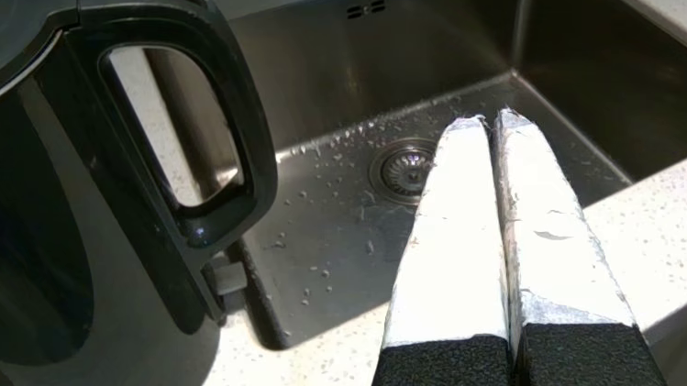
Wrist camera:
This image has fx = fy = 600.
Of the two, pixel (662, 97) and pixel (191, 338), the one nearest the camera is pixel (191, 338).
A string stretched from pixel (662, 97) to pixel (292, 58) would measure four hundred four millimetres.
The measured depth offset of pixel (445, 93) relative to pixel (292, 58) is one hundred twenty-three millimetres.
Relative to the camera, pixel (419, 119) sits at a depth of seven hundred sixty-four millimetres.
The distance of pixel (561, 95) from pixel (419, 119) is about one hundred ninety-one millimetres.
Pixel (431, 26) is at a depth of seven hundred six millimetres.
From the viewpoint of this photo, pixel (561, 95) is seven hundred forty-eight millimetres away.
